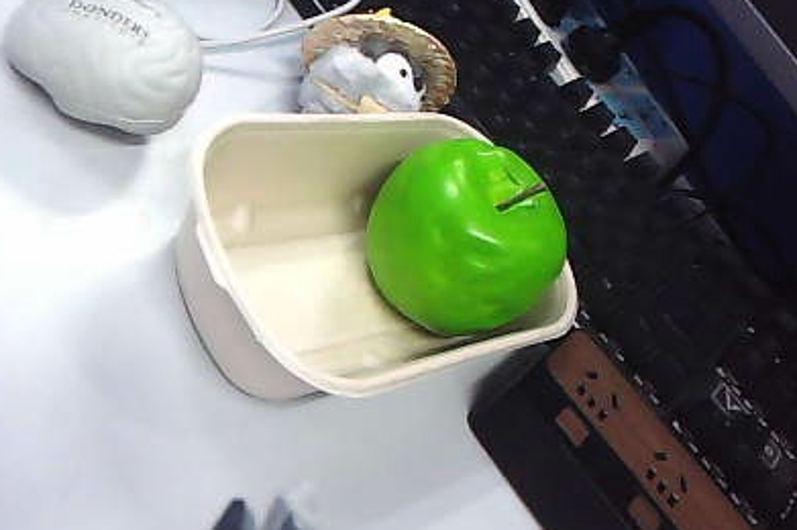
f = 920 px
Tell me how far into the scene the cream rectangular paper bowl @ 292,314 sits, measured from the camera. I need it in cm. 36.9 centimeters
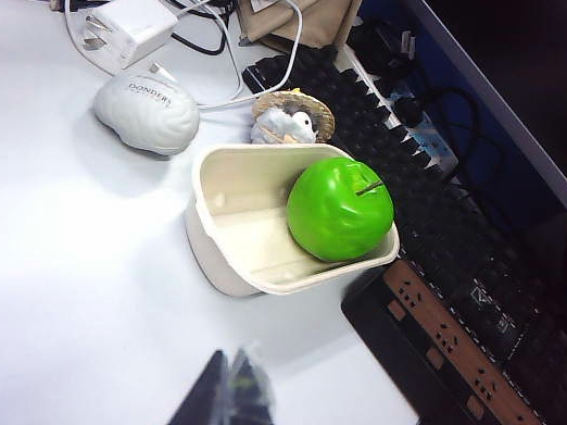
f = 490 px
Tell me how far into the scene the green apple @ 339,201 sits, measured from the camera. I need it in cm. 36.4 centimeters
